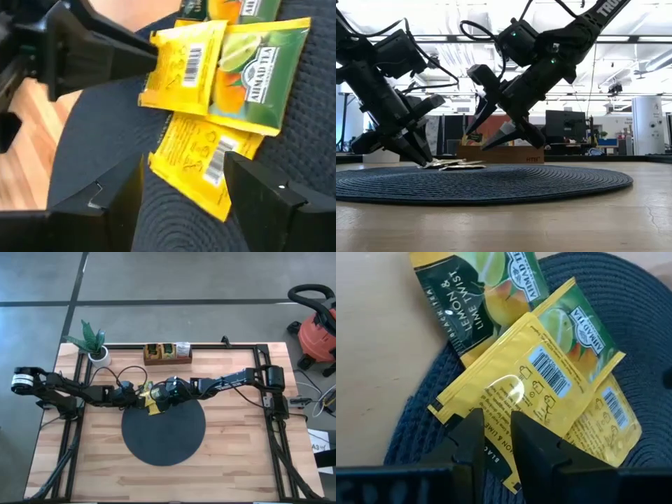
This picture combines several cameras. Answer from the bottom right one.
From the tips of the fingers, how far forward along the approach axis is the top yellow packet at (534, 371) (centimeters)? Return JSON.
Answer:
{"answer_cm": 1.7}
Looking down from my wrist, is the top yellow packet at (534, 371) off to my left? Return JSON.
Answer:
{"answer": false}
